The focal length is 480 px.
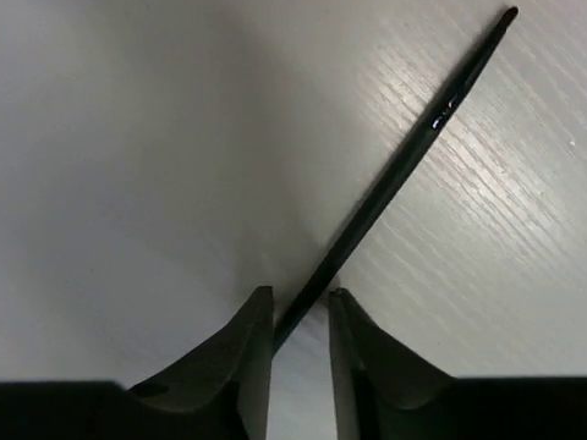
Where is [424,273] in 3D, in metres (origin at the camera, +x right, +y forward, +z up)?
(0.040, 0.147, -0.016)

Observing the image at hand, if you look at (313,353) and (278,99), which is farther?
(313,353)

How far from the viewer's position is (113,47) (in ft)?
0.428

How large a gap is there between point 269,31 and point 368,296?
8.3 cm

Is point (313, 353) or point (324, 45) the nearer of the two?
point (324, 45)

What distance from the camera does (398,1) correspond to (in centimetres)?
12.4

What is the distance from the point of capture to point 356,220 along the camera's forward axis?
0.141 m

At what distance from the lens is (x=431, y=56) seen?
12.8 cm

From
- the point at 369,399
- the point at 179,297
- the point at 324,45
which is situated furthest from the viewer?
the point at 179,297

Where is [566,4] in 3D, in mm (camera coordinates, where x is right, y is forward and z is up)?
(71, 122, 56)

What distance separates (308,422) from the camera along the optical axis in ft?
0.543

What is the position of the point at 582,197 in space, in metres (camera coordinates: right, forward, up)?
(0.085, 0.138, 0.007)

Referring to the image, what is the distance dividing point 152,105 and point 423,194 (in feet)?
0.266

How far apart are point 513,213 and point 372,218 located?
42mm

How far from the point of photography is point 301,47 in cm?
12.8

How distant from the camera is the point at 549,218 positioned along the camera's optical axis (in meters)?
0.140

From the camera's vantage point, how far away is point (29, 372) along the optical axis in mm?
163

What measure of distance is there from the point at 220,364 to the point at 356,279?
0.232ft

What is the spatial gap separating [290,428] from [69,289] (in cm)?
8.7

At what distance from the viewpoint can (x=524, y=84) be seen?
12.9cm

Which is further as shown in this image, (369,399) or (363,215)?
(363,215)

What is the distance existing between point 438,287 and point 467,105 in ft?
0.182

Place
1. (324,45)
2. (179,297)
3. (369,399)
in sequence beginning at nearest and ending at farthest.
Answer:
(369,399) < (324,45) < (179,297)
